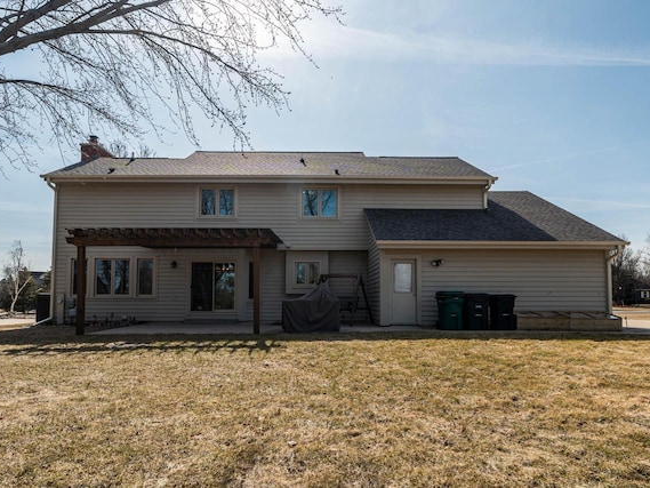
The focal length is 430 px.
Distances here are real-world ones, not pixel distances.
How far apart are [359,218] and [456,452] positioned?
34.9 feet

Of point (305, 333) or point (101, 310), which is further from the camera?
point (101, 310)

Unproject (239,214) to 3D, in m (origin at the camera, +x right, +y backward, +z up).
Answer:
(-2.71, -13.46, 0.94)

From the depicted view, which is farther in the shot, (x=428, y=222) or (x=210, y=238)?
(x=428, y=222)

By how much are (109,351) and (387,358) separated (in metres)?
4.96

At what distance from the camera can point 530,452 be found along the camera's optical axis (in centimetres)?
326

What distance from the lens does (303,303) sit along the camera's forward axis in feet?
34.9

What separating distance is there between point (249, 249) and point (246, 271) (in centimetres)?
70

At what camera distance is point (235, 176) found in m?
13.1

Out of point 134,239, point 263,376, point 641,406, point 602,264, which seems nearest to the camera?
point 641,406

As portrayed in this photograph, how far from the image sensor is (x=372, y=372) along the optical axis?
5.90 metres

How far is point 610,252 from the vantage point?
12.5m

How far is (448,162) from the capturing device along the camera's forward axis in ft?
52.4

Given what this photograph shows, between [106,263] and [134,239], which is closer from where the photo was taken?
[134,239]

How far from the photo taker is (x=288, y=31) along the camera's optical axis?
509 cm

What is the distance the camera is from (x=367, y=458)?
10.1ft

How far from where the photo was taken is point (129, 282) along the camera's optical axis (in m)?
13.3

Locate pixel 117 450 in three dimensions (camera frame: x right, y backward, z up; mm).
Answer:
(-1554, -3166, -1543)

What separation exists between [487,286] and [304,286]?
5331mm

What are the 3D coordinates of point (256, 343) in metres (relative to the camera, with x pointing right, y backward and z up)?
(-1.37, -8.50, -1.97)

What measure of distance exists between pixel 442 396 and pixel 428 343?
3.75 m

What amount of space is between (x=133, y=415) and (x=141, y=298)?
10.1 meters

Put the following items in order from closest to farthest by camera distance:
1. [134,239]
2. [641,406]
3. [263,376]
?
[641,406]
[263,376]
[134,239]
